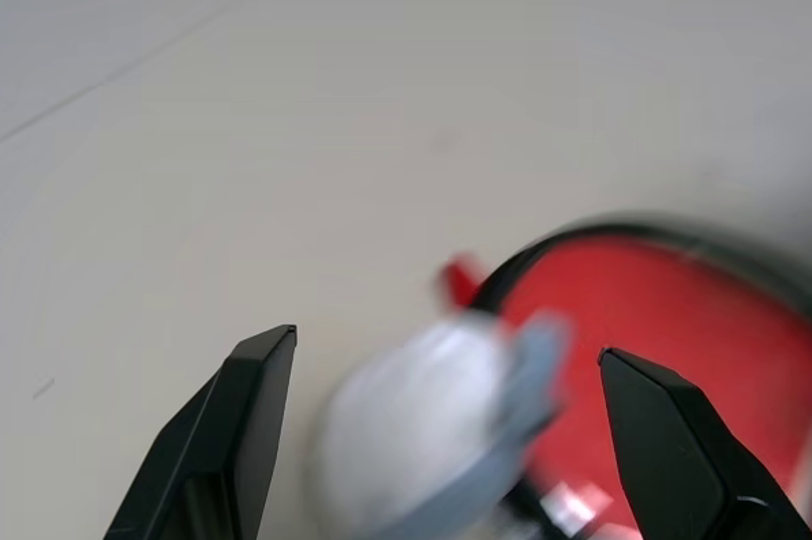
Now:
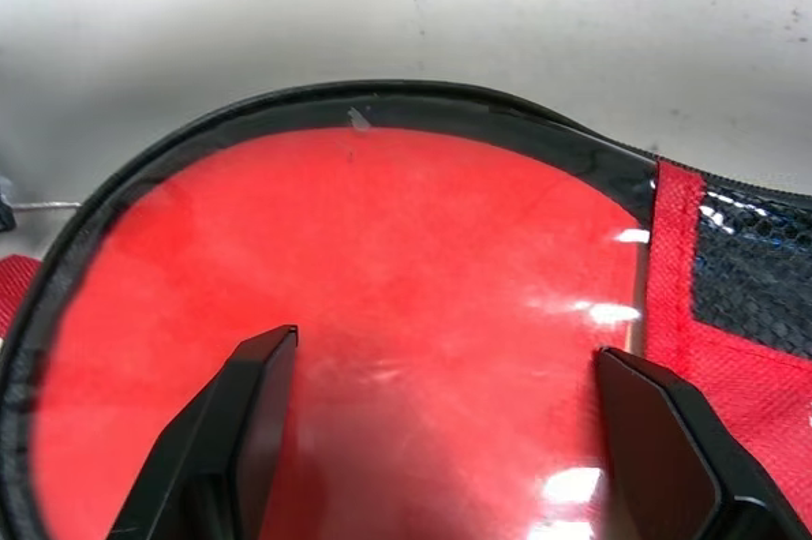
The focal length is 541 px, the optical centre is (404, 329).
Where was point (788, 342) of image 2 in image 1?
out of view
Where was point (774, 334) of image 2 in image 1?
out of view
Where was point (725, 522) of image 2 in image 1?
on the gripper
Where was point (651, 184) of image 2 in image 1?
out of view
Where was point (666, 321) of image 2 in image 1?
out of view
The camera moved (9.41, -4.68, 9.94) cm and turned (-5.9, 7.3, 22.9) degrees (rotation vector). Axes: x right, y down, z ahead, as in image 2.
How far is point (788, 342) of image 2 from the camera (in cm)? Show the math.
Match in image 1: out of view, so can't triangulate
Estimated depth ≈ 13.2 cm
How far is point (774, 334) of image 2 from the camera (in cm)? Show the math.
Match in image 1: out of view, so can't triangulate
Estimated depth ≈ 13.2 cm
